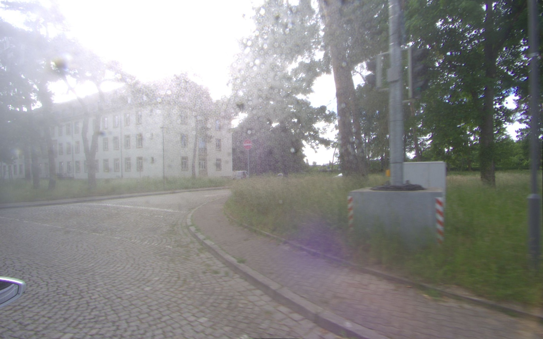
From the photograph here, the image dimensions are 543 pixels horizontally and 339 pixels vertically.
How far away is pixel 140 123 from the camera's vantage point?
43.1 m

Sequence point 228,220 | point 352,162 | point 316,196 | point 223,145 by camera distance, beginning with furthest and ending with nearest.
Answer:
point 223,145 > point 352,162 > point 228,220 > point 316,196

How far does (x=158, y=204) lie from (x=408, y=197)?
500 inches

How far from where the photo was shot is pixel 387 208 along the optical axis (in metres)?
4.46

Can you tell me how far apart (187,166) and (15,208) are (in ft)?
105

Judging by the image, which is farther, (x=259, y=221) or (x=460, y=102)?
(x=460, y=102)

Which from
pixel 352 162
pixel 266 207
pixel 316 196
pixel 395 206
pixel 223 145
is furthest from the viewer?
pixel 223 145

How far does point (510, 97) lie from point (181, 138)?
39653mm

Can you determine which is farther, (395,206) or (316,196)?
(316,196)

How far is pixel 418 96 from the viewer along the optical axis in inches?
188

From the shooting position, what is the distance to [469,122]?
16283 millimetres

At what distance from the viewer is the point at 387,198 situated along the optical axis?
14.7ft

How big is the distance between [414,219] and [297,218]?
9.29 ft

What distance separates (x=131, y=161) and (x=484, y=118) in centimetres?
4485

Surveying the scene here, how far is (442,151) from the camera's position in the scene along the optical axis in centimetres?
1686

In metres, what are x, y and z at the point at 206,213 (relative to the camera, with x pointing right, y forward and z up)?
(-2.45, 10.44, -1.42)

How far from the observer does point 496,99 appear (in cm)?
1485

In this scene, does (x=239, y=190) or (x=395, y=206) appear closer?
(x=395, y=206)

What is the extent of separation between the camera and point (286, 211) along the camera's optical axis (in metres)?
7.30

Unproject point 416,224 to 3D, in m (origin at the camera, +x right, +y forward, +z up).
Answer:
(2.14, 4.10, -0.70)

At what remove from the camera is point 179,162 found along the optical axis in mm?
43287

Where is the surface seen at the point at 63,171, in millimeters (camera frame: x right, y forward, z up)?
(-41350, 55049, 613)

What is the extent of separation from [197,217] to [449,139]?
598 inches
